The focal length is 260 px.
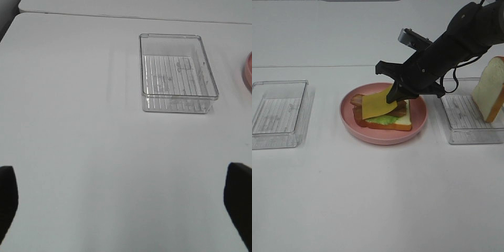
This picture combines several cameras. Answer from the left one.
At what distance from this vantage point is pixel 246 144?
0.440m

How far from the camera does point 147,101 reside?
1.516ft

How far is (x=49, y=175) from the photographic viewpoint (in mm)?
386

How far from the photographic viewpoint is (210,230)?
34.8 centimetres

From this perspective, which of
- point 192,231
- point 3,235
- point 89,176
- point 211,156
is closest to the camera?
point 3,235

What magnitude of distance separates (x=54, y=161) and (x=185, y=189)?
200 millimetres

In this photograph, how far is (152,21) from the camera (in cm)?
67.5

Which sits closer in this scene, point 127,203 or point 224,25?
point 127,203

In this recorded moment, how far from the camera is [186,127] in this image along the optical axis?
1.498 feet

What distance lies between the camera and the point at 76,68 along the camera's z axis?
1.776 ft

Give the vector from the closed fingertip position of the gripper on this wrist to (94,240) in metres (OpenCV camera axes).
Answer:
(-0.037, 0.116, 0.211)

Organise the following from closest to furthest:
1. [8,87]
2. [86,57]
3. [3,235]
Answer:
1. [3,235]
2. [8,87]
3. [86,57]

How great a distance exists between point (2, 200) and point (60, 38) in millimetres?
566

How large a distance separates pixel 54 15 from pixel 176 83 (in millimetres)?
383

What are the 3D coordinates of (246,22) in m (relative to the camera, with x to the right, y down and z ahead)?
(0.319, -0.276, 0.692)

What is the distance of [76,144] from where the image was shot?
1.386 feet

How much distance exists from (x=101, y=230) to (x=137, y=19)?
0.543m

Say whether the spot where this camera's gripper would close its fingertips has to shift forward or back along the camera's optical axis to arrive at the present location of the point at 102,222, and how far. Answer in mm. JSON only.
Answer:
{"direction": "forward", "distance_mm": 225}

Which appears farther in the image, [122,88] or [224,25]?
[224,25]

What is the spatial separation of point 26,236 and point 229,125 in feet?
1.190

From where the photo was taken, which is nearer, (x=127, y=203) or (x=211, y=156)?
(x=127, y=203)

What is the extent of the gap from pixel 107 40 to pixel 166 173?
36.5 centimetres

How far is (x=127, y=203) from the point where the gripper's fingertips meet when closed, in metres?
0.256

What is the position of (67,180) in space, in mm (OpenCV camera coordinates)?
(-86, 80, 382)

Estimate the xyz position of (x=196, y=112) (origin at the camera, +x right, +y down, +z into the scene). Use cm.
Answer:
(13.0, -2.4, 47.9)

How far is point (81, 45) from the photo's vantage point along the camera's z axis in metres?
0.594

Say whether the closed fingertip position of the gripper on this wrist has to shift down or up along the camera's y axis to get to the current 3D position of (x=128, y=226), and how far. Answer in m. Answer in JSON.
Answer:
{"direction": "down", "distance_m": 0.104}
